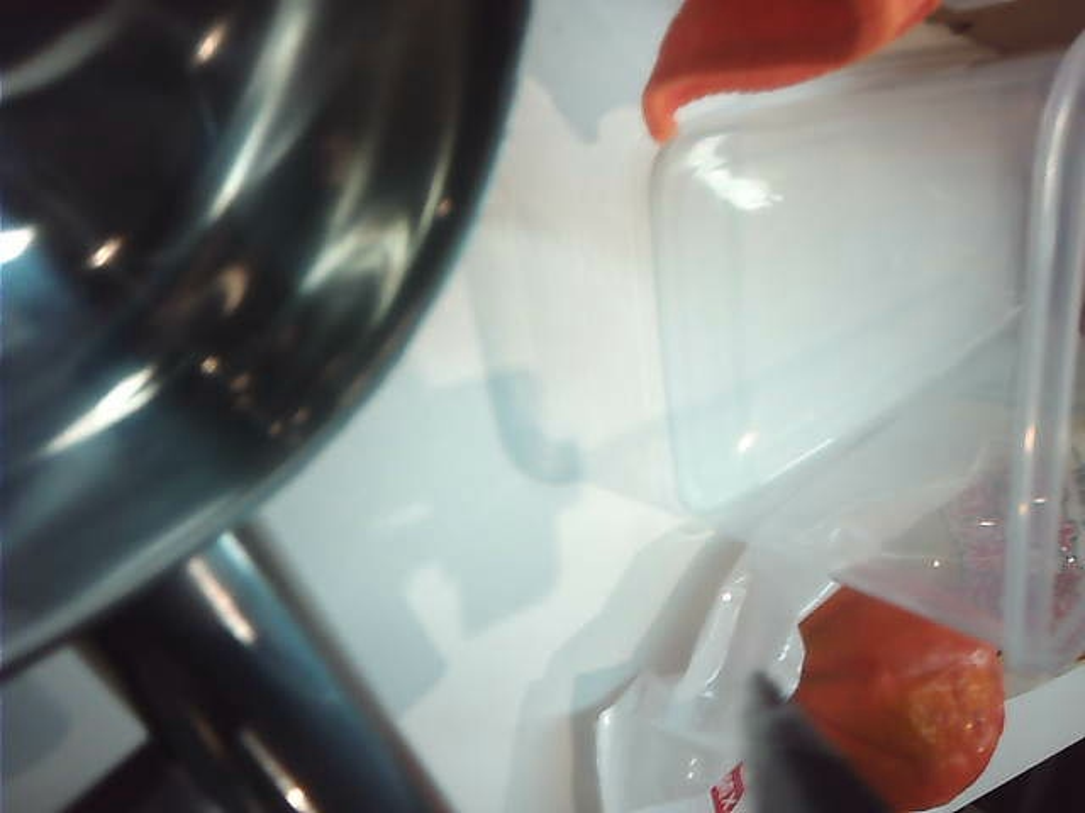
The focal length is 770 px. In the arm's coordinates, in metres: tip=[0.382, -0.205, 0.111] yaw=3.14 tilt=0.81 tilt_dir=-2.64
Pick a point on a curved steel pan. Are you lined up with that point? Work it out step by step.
Curved steel pan: at (205, 254)
Where the gripper would land if it went straight down: (238, 549)
Offset right in the image: about -0.005 m
Offset up in the image: about 0.057 m
Image right, in the arm's axes = (cos(yaw), sin(yaw)) = (cos(3.14), sin(3.14)) = (-1.000, 0.002)
Image up, in the arm's axes = (-sin(yaw), cos(yaw)) = (-0.002, -1.000)
Move = offset right * image right + offset up * image up = -0.005 * (-1.000, 0.002) + 0.057 * (-0.002, -1.000) = (0.005, -0.057) m
New position = tip + move = (0.382, -0.205) + (0.005, -0.057) = (0.387, -0.262) m
Distance to move = sqrt(0.005^2 + (-0.057)^2) = 0.057 m
Lined up (within 0.02 m)? 0.057 >= 0.02, so no
